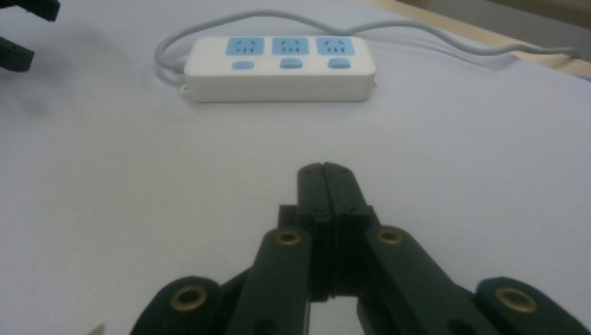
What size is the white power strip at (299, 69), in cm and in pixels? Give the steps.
Real span: about 16.4 cm
Edge pixels: (184, 69), (375, 69)
Apparent span = 375 - 184 = 191 px
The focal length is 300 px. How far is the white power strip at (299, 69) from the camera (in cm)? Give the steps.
Depth = focal length * real span / apparent span = 300 * 16.4 / 191 = 25.8 cm
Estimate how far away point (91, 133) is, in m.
0.246
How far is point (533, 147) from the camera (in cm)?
24.6
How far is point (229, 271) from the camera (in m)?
0.173
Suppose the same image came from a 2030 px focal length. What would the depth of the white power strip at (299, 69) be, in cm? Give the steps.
Depth = focal length * real span / apparent span = 2030 * 16.4 / 191 = 174.3 cm
